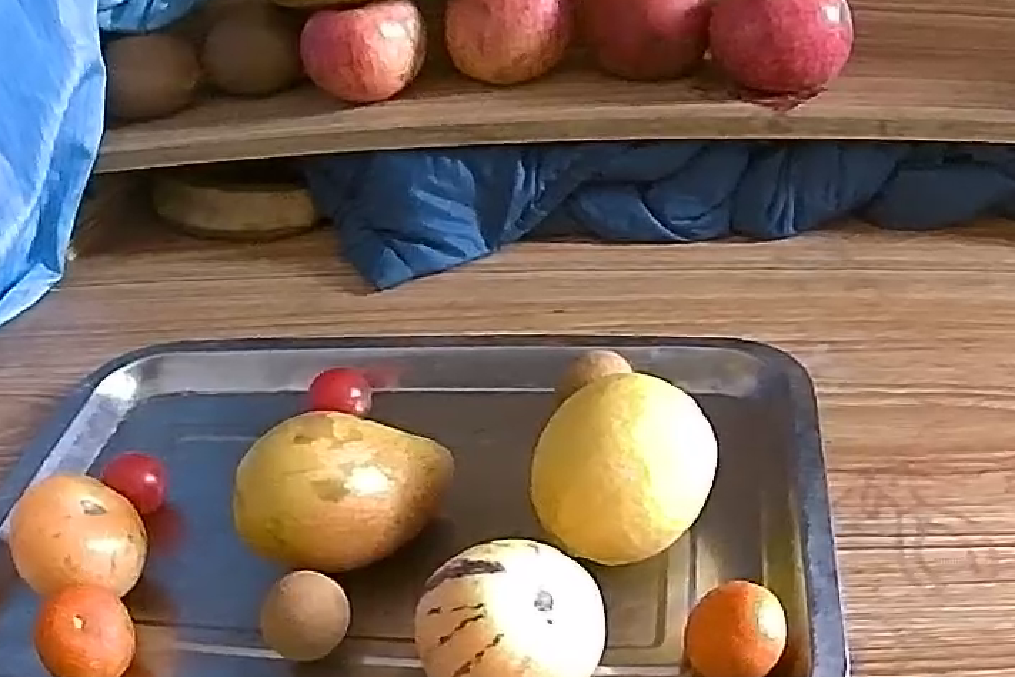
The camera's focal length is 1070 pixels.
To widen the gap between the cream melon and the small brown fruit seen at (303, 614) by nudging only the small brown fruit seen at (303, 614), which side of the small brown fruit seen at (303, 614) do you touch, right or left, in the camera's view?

Right

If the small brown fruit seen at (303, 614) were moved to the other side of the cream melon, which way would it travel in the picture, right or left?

Right

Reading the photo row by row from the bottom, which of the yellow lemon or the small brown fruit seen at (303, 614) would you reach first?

The small brown fruit

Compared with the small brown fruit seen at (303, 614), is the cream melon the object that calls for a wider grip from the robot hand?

Yes

